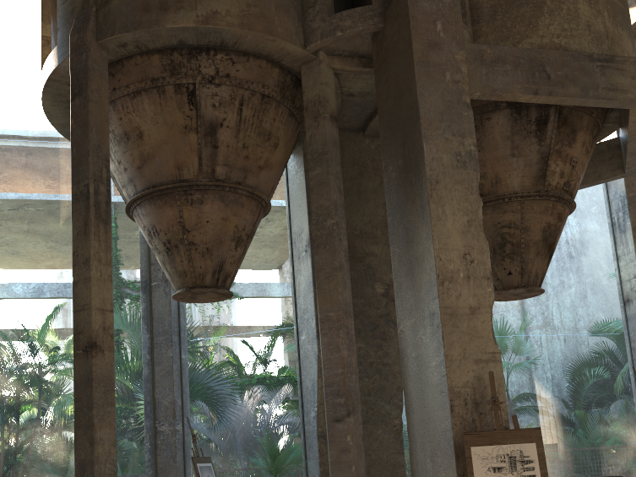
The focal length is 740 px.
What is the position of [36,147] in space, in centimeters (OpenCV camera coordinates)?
(-1743, -563, 4612)

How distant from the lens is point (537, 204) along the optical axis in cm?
1085

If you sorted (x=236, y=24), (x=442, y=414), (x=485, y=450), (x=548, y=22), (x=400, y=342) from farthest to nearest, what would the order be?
(x=548, y=22), (x=236, y=24), (x=400, y=342), (x=442, y=414), (x=485, y=450)

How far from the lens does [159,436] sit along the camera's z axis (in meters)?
11.7

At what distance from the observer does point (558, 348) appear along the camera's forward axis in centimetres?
5534

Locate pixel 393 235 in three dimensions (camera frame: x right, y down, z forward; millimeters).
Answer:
(862, -28, 8699)

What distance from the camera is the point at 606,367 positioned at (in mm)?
53009

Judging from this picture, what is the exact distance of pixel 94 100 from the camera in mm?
8639

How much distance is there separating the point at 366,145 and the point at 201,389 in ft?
106

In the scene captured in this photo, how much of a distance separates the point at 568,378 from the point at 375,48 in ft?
162

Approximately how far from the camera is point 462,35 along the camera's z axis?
8588mm

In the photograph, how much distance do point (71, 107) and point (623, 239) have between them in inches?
438

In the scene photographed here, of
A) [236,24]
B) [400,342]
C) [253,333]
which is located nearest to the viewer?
[400,342]

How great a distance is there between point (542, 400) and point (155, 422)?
45912mm

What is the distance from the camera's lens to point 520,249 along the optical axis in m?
10.9

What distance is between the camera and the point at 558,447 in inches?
2080

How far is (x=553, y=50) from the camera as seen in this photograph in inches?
396

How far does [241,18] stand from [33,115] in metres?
19.6

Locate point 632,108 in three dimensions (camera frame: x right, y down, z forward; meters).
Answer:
(4.12, -1.67, 10.33)

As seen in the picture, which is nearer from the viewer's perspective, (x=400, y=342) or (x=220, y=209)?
(x=400, y=342)

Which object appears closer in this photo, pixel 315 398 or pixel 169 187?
pixel 169 187

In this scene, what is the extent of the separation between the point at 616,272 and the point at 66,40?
46214 millimetres

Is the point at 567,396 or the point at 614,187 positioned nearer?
the point at 614,187
